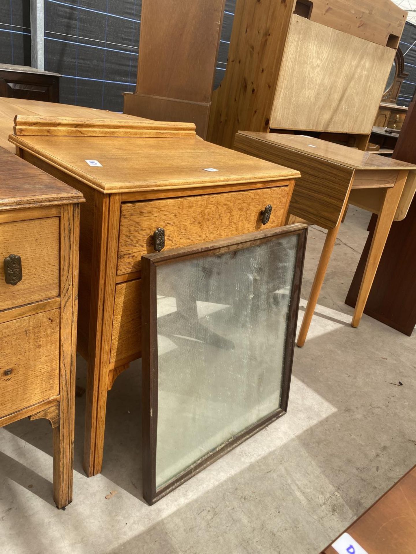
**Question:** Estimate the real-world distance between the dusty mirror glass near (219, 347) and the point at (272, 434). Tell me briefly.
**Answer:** I get 0.35m.

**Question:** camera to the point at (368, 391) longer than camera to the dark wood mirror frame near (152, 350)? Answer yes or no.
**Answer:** Yes

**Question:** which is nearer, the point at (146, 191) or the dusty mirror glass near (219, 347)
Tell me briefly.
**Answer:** Closer: the point at (146, 191)

